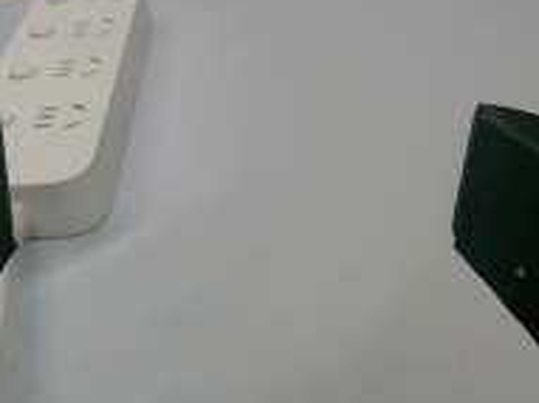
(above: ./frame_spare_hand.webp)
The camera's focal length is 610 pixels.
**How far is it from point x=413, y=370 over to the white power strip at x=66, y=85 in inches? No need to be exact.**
8 in

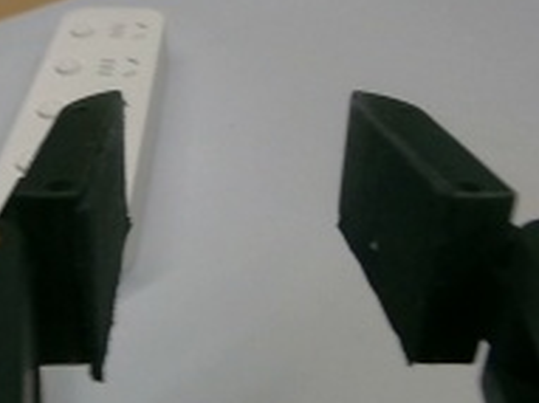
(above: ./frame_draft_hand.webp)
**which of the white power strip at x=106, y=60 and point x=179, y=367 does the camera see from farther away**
the white power strip at x=106, y=60

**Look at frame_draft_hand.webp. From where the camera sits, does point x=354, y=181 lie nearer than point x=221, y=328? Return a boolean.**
true

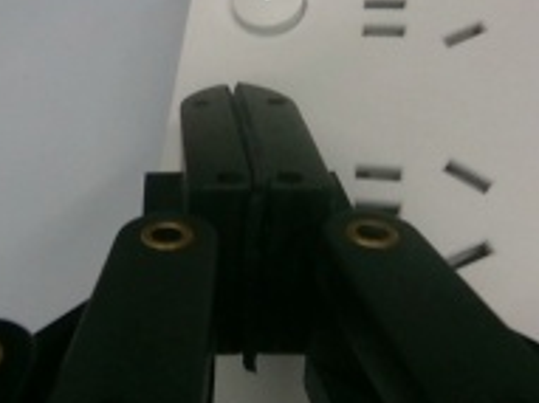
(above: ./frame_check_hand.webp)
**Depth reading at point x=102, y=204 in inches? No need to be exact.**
6 in

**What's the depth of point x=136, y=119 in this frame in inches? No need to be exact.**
6 in

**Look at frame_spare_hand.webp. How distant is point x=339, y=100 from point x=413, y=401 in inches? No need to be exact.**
7 in

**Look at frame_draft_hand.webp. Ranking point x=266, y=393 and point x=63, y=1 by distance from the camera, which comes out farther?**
point x=63, y=1

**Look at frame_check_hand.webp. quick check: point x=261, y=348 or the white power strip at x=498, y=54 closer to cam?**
point x=261, y=348

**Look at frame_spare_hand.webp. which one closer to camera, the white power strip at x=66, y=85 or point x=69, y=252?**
point x=69, y=252

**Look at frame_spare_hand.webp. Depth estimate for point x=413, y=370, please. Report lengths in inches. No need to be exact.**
8 in

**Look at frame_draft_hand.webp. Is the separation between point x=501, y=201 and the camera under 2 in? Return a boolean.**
false

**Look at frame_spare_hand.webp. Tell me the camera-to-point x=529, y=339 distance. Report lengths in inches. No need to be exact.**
8 in

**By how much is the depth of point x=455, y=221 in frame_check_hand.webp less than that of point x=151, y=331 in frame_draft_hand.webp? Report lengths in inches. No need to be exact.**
6 in

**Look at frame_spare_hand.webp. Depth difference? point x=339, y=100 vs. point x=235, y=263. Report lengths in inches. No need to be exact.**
3 in

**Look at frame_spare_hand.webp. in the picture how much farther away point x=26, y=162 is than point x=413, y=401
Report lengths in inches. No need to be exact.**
2 in

